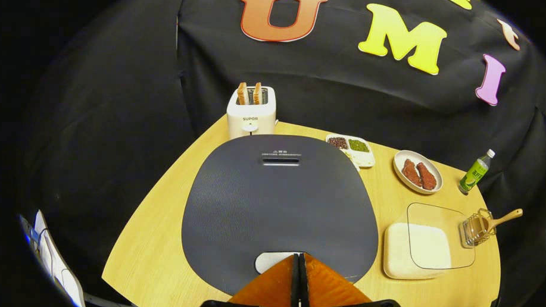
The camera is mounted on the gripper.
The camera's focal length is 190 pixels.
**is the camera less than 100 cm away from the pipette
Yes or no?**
I can't tell, because I don't see any pipette.

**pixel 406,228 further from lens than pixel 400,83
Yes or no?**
no

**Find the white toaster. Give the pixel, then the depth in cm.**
250,112, 41.7 cm

